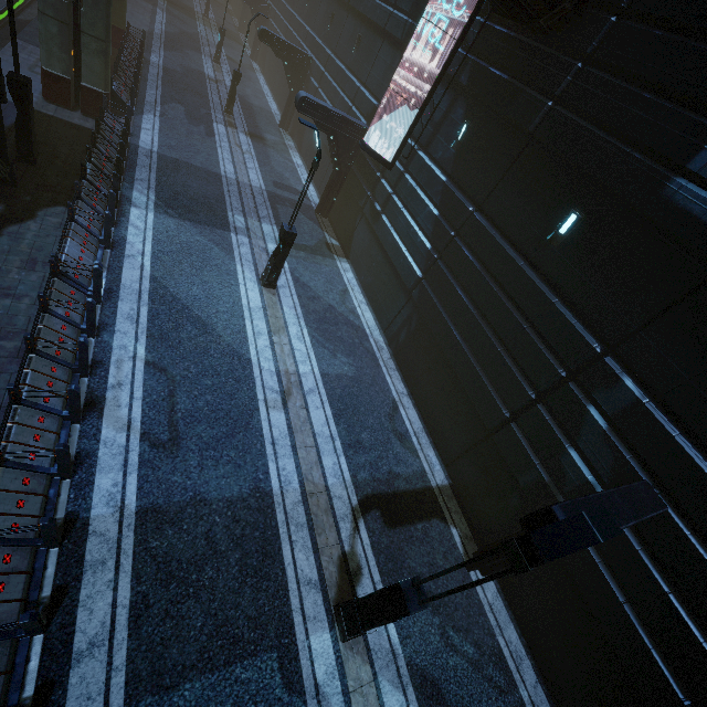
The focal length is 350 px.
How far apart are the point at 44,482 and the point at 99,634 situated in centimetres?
270

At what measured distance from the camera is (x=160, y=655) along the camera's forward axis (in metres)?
5.79

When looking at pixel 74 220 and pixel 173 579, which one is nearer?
pixel 173 579

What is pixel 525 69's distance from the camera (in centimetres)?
1018

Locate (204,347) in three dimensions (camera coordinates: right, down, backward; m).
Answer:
(-4.30, -0.18, -10.23)

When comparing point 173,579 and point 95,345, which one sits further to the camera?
point 95,345

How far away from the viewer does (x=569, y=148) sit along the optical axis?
8.92 meters

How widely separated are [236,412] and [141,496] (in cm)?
285

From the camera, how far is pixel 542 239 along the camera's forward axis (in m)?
9.52

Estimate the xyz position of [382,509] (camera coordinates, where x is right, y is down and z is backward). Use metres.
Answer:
(0.79, 4.21, -9.52)

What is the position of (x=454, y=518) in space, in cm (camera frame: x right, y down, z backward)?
(300, 489, -1048)

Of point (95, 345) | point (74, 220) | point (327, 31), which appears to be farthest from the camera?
point (327, 31)

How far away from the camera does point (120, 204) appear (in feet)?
41.1

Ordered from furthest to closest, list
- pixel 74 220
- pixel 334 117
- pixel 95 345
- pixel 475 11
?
pixel 334 117
pixel 475 11
pixel 74 220
pixel 95 345

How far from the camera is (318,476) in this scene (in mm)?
9242

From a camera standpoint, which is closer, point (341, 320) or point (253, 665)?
point (253, 665)

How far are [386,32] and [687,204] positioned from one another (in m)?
16.8

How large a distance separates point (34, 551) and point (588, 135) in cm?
1406

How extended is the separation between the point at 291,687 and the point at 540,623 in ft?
20.5

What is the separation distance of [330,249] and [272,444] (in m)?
11.6

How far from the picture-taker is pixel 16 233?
9719 millimetres

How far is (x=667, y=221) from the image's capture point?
23.4 feet

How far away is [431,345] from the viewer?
12656 millimetres
